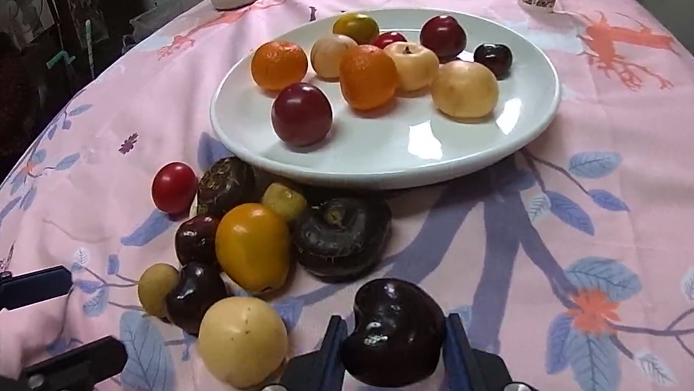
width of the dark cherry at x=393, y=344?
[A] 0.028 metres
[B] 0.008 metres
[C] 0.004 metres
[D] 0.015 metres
A
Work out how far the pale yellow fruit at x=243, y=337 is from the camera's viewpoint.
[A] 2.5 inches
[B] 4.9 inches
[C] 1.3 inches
B
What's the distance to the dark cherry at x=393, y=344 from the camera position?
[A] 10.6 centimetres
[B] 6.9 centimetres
A
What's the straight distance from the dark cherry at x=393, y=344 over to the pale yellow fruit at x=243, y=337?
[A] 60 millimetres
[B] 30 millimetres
A
